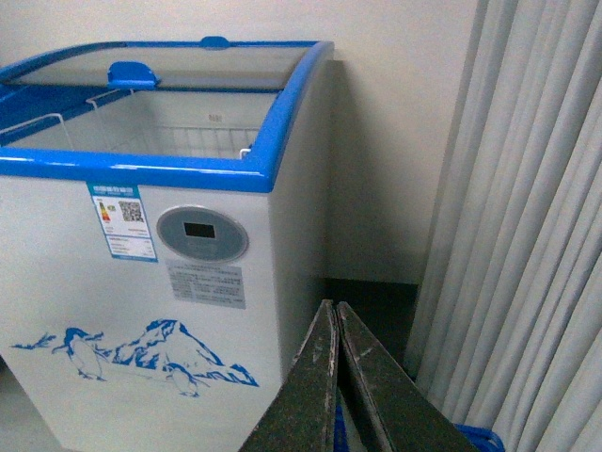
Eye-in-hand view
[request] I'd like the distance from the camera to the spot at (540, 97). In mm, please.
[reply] 475 mm.
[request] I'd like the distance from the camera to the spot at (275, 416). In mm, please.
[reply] 62 mm.
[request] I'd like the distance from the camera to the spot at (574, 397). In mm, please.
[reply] 430 mm.
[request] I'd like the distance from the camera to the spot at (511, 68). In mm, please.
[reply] 541 mm.
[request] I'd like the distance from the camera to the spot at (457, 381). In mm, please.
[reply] 727 mm.
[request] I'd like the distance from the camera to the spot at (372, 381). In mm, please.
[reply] 70 mm.
